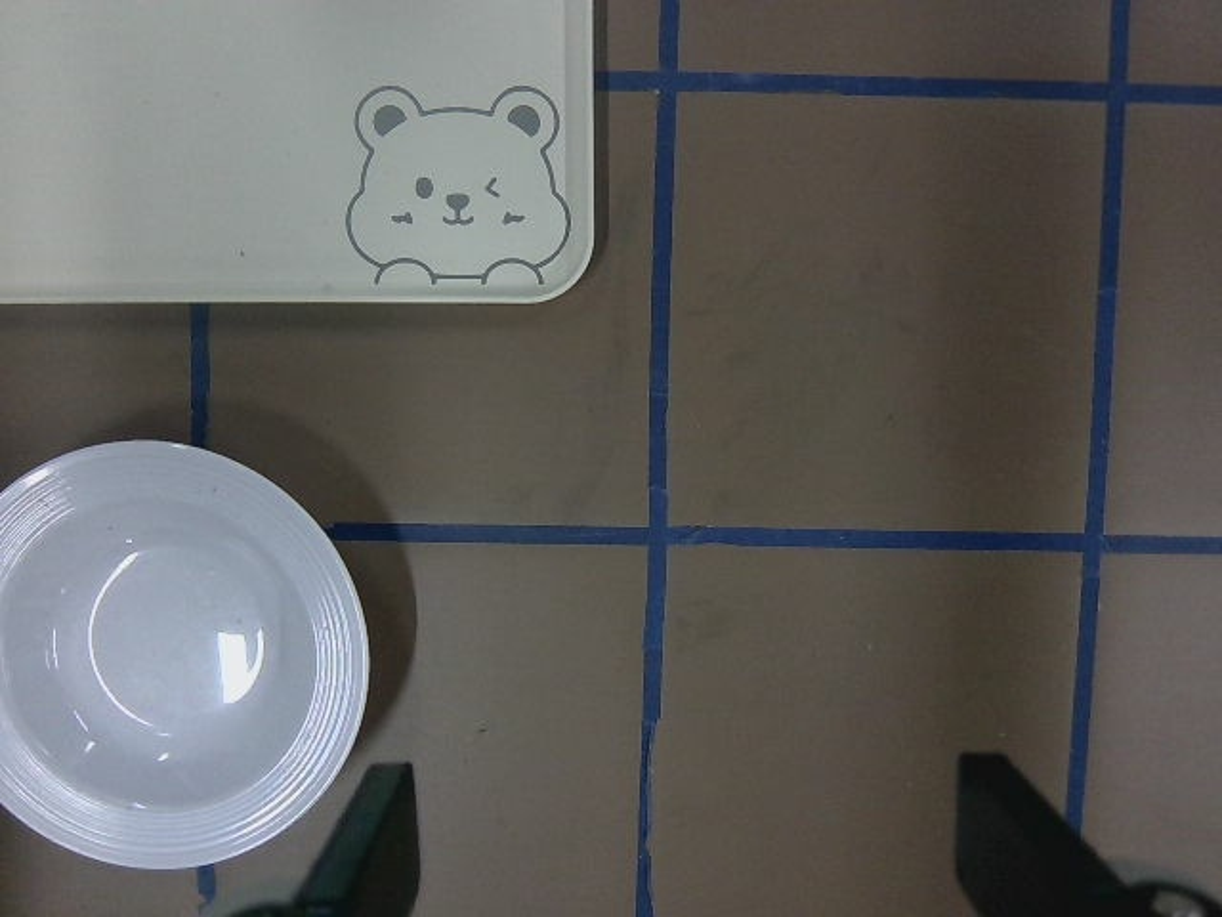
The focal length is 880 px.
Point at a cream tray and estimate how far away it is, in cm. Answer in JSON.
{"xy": [230, 153], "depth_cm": 45.6}
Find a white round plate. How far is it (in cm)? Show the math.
Pixel: (161, 648)
Opposite edges: (185, 446), (185, 868)
Apparent span = 868 - 446 = 422 px
Physical span ≈ 22.3 cm
Distance = focal length * physical span / apparent span = 880 * 22.3 / 422 = 46.5 cm
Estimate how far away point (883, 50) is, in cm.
45.8
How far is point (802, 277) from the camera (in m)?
0.467
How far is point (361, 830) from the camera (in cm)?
12.3
